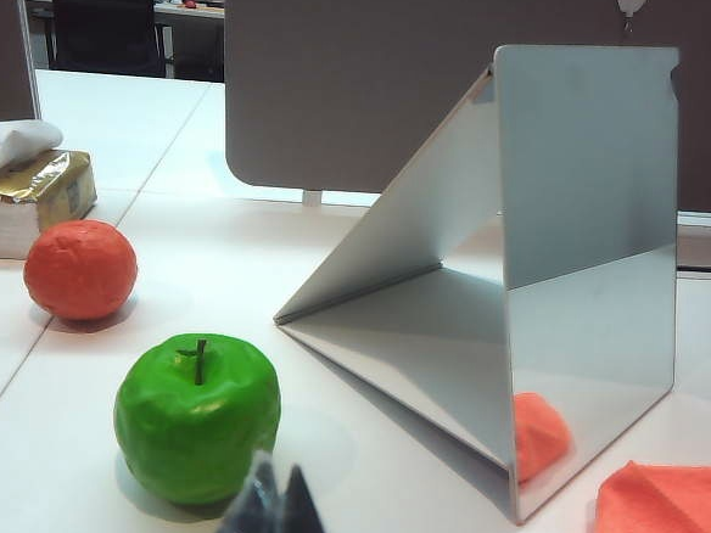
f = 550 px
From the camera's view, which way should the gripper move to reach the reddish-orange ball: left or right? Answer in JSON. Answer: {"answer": "left"}
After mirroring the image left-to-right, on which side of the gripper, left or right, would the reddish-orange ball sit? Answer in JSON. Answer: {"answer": "right"}
